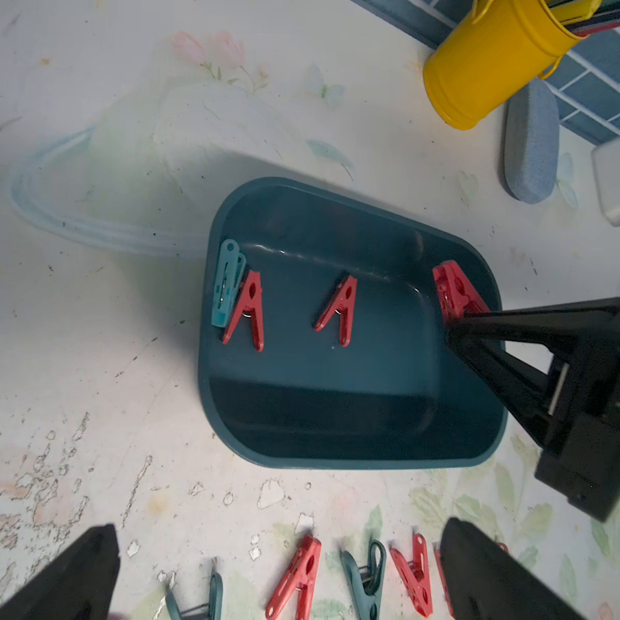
Q: what vertical direction in the picture gets the gripper closer to the teal clothespin at <367, 586>, down or up?
A: down
Q: Direction in the image for moving the red clothespin at <301, 573> to the red peg at <343, 302>? Answer up or down.
A: up
Q: is the red clothespin at <301, 573> on the left of the claw? (yes/no)
A: no
